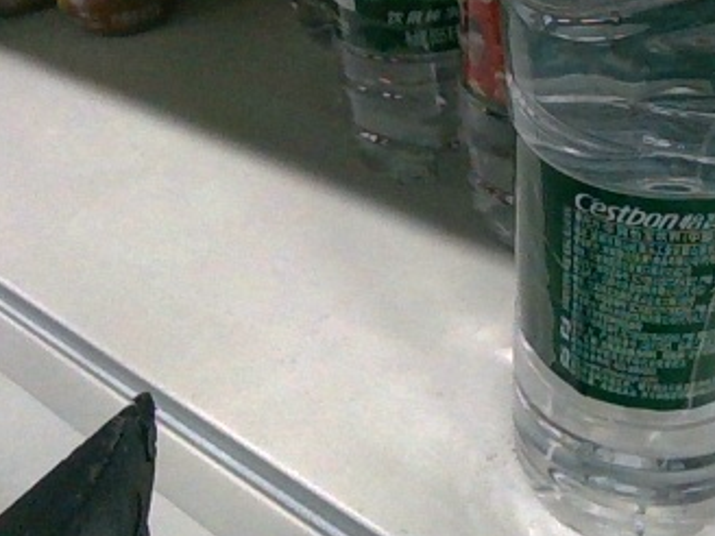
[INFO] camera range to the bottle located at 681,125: 13.3 cm.
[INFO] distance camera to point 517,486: 24.0 cm.
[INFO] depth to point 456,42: 29.6 cm.
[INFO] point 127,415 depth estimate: 9.8 cm.
